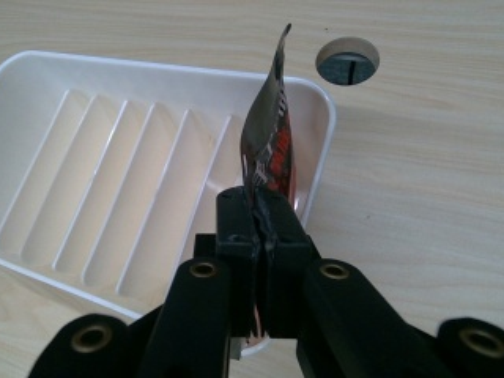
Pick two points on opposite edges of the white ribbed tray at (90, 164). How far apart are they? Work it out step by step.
Real size ≈ 14.9 cm
Opposite edges: (45, 280), (133, 61)
Size in the image = √((133 - 45)² + (280 - 61)²) = 236 px
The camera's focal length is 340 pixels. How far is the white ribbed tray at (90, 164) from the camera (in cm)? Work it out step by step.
Distance from the camera = focal length · real size / size in the image = 340 · 14.9 / 236 = 21.5 cm
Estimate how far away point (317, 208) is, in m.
0.24
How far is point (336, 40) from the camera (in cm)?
29.2
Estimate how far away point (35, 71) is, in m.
0.25
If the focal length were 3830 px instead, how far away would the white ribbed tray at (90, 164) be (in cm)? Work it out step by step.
Distance from the camera = focal length · real size / size in the image = 3830 · 14.9 / 236 = 241.8 cm
